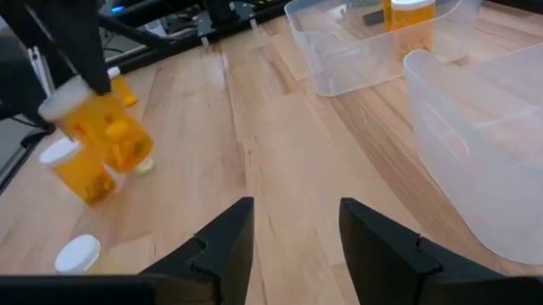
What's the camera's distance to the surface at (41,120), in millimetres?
About 209 mm.

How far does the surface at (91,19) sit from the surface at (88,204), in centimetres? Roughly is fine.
Looks like 22 cm.

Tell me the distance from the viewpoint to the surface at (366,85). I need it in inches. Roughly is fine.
Close to 14 in.

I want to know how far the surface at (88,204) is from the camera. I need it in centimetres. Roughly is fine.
34 cm.

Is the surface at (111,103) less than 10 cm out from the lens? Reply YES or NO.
NO

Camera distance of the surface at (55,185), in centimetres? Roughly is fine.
Close to 40 cm.

